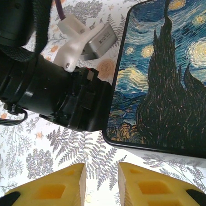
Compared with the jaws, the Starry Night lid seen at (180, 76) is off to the right.
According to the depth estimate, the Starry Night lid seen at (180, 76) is 15.4 cm from the camera.
